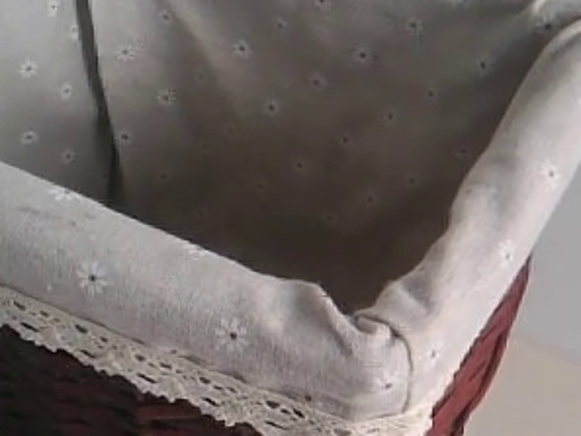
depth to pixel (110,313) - 284 millimeters
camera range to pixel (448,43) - 434 millimeters
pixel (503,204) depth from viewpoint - 297 millimeters
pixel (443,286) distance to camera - 265 millimeters
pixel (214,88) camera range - 526 millimeters
